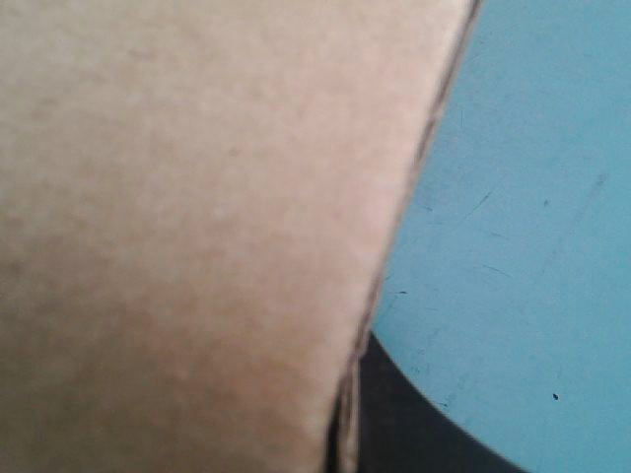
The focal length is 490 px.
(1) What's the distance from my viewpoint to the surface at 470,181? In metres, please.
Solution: 0.311 metres
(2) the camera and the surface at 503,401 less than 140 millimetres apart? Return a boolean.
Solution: false
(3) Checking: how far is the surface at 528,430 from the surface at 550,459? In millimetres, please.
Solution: 20 millimetres
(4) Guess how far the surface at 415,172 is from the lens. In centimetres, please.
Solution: 30.8 centimetres
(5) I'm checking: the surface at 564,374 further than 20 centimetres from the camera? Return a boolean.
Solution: true
